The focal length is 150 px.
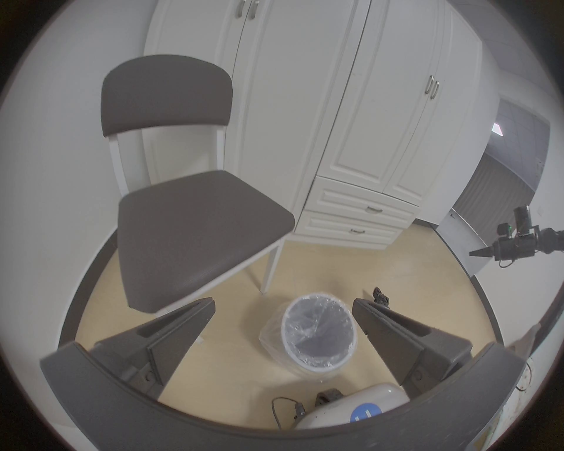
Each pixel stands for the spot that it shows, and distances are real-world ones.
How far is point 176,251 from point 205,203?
15.3cm

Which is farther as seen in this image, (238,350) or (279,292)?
(279,292)

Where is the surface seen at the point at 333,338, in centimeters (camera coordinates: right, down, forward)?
(17.3, 37.3, 42.2)

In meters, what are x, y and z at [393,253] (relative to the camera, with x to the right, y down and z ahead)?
(0.926, 0.227, 1.080)

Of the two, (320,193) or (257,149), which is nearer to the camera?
(257,149)

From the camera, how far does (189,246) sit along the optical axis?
0.250m

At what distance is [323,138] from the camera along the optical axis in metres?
0.542

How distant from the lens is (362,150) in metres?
0.574

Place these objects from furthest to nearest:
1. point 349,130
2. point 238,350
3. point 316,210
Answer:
1. point 316,210
2. point 349,130
3. point 238,350

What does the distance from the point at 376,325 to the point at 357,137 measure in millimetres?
686

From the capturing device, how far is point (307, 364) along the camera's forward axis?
0.291 metres

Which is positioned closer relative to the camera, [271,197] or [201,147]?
[201,147]

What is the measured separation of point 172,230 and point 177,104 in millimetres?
344

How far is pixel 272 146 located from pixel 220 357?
32.10 inches

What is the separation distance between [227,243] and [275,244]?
155 mm

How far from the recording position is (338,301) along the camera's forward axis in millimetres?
443

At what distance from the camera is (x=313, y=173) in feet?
2.119

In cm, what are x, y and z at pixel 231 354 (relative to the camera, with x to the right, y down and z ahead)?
(-17.9, 46.3, 43.4)

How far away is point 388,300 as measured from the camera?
632 mm

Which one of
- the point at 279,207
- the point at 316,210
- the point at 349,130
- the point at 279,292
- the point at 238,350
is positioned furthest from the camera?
the point at 316,210

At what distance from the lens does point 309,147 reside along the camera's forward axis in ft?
1.862

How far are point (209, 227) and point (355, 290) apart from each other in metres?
0.807

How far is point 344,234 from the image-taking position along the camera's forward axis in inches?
36.02
